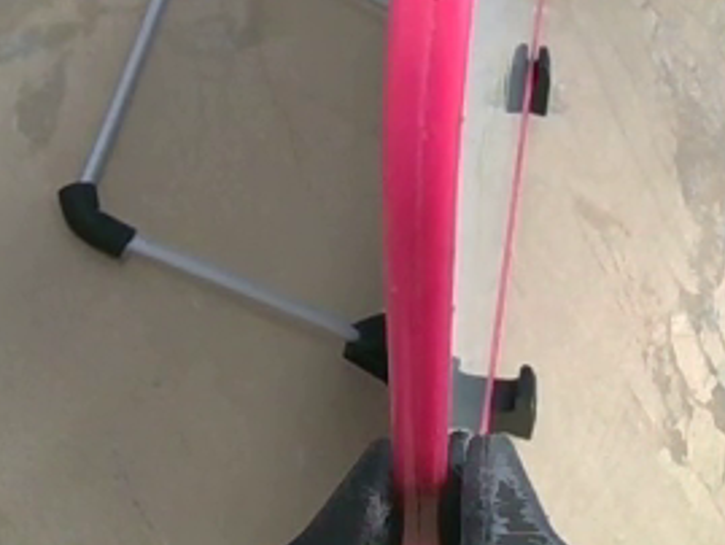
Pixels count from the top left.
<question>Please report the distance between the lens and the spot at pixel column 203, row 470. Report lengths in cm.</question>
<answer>approximately 34.7 centimetres</answer>
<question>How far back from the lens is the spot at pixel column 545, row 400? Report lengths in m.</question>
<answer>approximately 0.451 metres</answer>
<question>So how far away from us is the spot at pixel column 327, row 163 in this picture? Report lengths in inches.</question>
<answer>approximately 16.7 inches</answer>
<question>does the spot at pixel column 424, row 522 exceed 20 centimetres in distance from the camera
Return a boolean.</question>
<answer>false</answer>
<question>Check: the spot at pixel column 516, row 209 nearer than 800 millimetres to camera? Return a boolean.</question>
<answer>true</answer>
